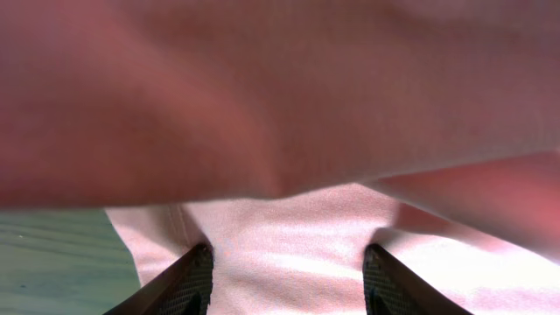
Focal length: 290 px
How far away from the viewer does point (31,262) sit? Answer in a sentence.
Its depth is about 108 mm.
How much distance separates the camera from point (95,263)? Tell me briefly.
Around 107 mm.
Please verify whether the lens is less than 200 mm from point (387,183).
yes
